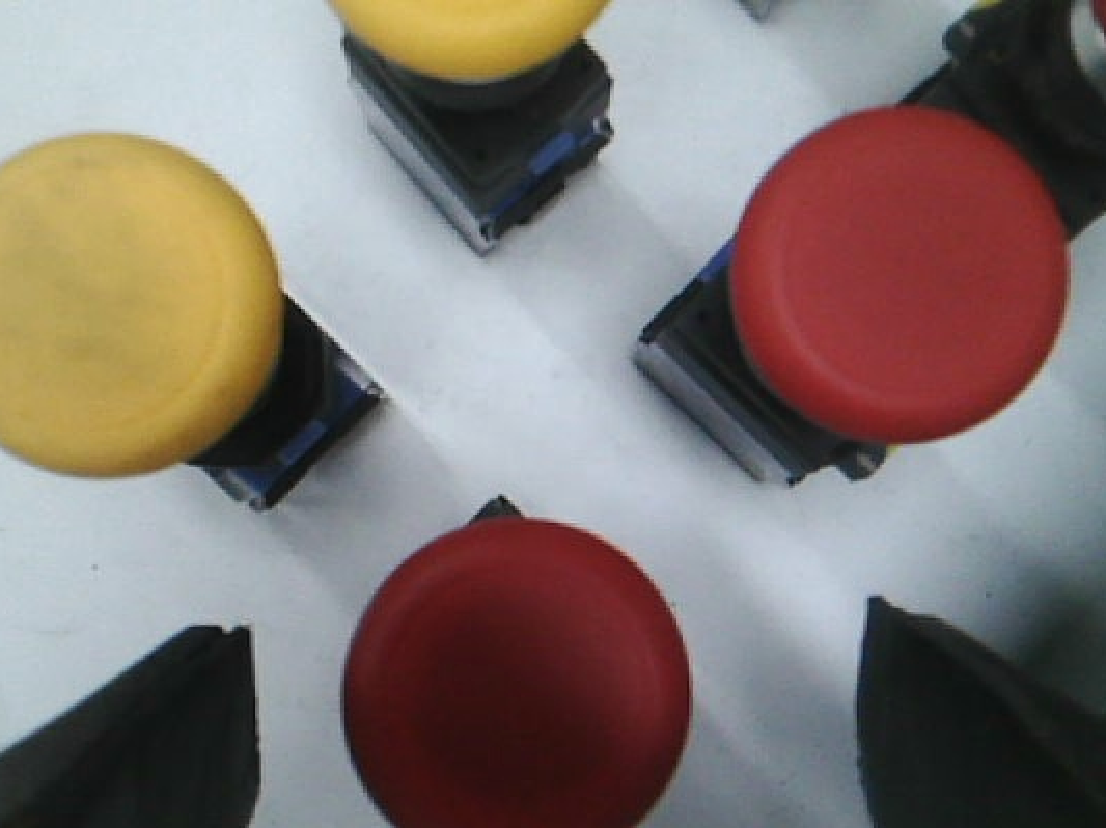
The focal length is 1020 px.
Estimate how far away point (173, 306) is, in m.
0.111
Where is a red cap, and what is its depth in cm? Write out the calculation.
Pixel: (897, 270)
Endpoints: (731, 273), (1067, 273)
Span in the image = 1067 − 731 = 336 px
True span ≈ 3.7 cm
Distance = focal length × true span / span in the image = 1020 × 3.7 / 336 = 11.2 cm
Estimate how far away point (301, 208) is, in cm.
18.9
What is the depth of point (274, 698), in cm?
18.2
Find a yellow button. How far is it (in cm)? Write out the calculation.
Pixel: (104, 291)
Endpoints: (104, 133), (104, 474)
Span in the image = 474 − 133 = 341 px
True span ≈ 3.7 cm
Distance = focal length × true span / span in the image = 1020 × 3.7 / 341 = 11.1 cm
